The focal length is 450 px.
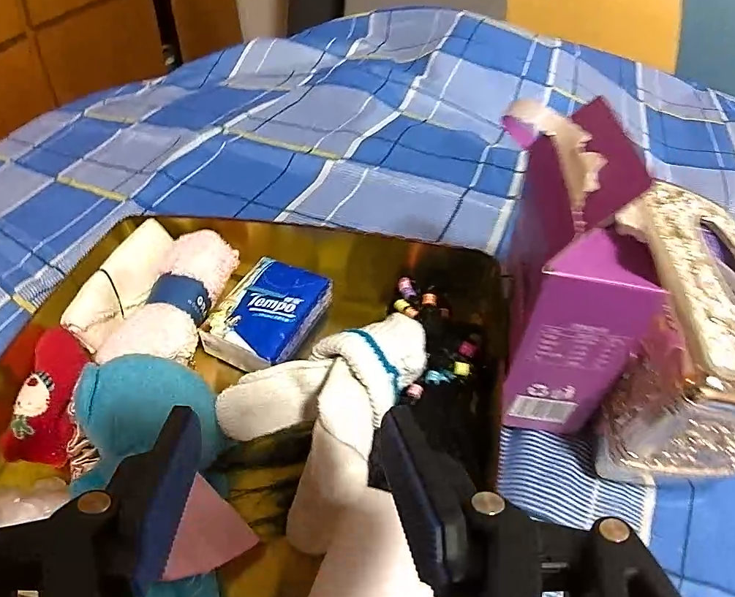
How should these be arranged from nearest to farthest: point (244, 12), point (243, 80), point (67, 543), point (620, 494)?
point (67, 543)
point (620, 494)
point (243, 80)
point (244, 12)

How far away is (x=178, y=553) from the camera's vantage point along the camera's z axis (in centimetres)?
15.6

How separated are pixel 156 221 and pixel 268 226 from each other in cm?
9.2

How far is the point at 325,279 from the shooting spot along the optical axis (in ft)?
0.928

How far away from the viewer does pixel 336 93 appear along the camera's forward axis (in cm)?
55.3

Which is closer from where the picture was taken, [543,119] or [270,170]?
[543,119]

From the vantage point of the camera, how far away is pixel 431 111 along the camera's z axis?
53.6 centimetres

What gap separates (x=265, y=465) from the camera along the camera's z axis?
0.715ft

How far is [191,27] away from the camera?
1044mm

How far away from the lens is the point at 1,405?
0.663 ft

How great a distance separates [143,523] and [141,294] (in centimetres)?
25.3

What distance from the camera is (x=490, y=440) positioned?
0.194 meters

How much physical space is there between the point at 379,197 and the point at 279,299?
173 mm

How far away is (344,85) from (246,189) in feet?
0.846

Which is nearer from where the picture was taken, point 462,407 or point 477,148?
point 462,407

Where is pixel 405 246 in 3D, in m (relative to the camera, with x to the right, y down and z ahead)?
(0.024, -0.033, 0.283)

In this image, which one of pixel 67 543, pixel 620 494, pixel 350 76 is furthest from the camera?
pixel 350 76

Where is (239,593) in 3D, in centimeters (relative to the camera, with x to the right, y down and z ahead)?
(-5.4, 14.1, 17.3)

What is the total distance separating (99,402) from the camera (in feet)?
0.563

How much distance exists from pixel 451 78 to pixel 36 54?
84.3 centimetres

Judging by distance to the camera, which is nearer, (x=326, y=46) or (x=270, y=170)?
(x=270, y=170)

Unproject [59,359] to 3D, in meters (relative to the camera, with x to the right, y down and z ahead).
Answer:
(-0.182, 0.038, 0.220)

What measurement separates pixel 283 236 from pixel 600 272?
204 mm
